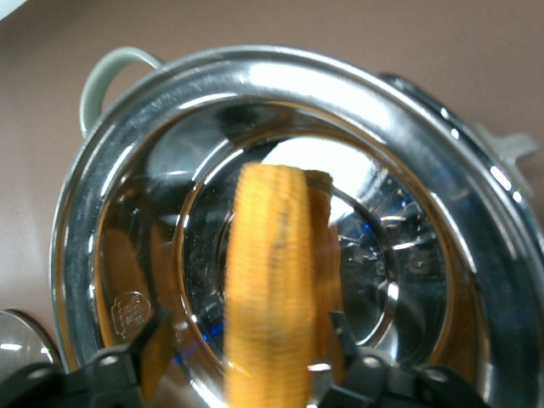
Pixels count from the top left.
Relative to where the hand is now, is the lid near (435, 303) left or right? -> right
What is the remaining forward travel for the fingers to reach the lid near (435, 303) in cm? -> 3.4
